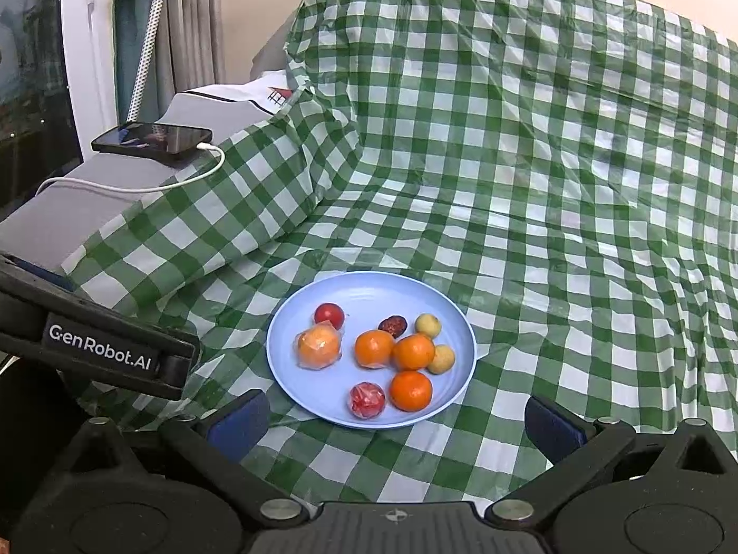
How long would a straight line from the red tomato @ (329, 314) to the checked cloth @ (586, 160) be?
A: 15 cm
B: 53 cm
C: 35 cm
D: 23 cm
B
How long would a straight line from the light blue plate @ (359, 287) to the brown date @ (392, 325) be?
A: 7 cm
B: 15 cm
A
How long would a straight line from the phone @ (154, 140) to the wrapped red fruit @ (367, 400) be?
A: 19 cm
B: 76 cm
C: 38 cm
C
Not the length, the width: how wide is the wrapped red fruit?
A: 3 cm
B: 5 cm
A
